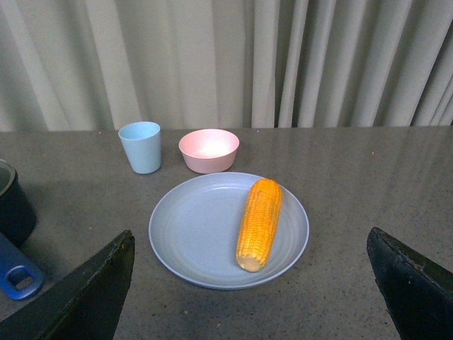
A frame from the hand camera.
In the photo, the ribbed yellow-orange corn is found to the right of the gripper.
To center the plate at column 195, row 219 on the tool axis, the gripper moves 0.057 m left and 0.211 m down.
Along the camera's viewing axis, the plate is 0.436 m out.
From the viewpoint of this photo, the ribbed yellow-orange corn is 0.395 m away.
